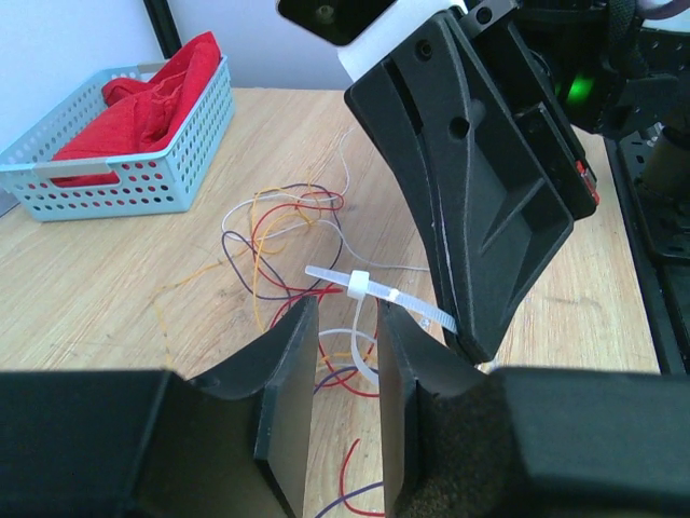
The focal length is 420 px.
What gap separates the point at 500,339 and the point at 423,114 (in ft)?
0.27

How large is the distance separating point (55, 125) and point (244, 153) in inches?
9.77

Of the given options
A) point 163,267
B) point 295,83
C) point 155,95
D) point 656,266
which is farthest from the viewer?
point 295,83

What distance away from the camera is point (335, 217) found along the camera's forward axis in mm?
448

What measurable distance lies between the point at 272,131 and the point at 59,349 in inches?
15.55

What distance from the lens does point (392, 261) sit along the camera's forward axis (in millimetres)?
399

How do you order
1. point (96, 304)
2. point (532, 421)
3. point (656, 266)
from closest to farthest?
point (532, 421) → point (656, 266) → point (96, 304)

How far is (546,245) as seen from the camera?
0.548ft

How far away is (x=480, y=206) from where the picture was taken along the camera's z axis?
154 mm

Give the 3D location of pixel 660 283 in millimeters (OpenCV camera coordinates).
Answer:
(266, 20, 352)

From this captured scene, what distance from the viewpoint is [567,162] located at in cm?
16.4

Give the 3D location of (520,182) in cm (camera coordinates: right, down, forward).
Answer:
(7.0, -3.1, 16.7)

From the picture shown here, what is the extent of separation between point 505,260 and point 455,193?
0.03 meters

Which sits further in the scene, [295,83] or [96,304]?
[295,83]

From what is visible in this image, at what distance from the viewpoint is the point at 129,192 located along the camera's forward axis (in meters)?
0.47

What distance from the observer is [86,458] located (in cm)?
3.0

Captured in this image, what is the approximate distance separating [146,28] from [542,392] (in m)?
0.92

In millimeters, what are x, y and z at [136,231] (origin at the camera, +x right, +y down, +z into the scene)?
(-237, -32, 475)

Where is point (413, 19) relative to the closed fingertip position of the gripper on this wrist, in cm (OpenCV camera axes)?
(3.2, -10.8, 0.8)

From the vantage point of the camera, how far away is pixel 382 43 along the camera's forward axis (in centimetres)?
16.3

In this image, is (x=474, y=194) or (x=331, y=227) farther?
(x=331, y=227)

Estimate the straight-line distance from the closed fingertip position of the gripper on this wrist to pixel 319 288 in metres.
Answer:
0.23

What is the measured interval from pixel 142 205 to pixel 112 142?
11.4 cm

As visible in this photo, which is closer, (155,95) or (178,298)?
(178,298)

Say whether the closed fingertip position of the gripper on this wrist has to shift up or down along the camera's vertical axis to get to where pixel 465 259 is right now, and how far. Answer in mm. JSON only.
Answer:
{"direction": "up", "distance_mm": 18}

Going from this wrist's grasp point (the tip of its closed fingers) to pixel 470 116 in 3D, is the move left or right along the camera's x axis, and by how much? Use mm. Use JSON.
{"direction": "right", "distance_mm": 50}

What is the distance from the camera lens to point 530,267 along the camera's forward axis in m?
0.16
